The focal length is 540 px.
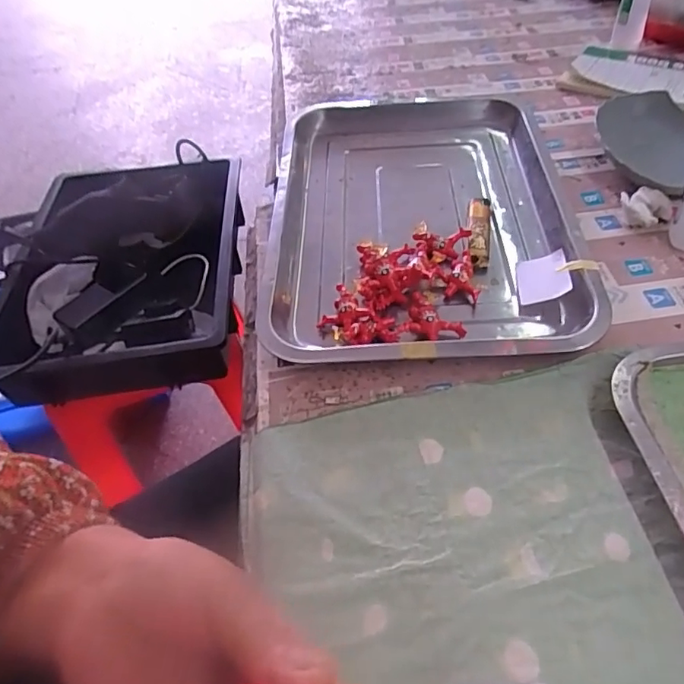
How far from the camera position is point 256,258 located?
500 mm

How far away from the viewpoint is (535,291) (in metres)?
0.416

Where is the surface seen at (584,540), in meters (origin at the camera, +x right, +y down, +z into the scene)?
(0.138, 0.113, 0.306)

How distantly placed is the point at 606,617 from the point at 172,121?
2.588 m

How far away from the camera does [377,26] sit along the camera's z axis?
0.860m

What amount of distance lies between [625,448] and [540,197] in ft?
0.809

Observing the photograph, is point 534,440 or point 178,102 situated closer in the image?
point 534,440

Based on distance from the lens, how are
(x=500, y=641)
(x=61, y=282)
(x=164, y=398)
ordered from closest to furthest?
(x=500, y=641)
(x=61, y=282)
(x=164, y=398)

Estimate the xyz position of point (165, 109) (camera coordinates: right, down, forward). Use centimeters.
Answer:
(-80.0, -106.3, 247.7)

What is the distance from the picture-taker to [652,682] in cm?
26.1

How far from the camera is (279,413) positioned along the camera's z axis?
382mm

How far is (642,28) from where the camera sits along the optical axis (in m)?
0.676

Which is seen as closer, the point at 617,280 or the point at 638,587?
the point at 638,587

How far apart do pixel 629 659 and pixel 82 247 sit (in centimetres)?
97.3

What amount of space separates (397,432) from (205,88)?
100.51 inches

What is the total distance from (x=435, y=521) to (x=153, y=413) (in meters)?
1.103

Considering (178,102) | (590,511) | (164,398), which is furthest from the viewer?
(178,102)

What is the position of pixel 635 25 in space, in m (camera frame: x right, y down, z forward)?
(0.390, -0.421, 0.672)

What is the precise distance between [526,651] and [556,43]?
2.597 ft

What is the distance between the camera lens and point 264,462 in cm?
35.9

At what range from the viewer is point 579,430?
13.76 inches

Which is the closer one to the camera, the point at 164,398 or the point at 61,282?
the point at 61,282

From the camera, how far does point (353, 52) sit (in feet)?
2.625
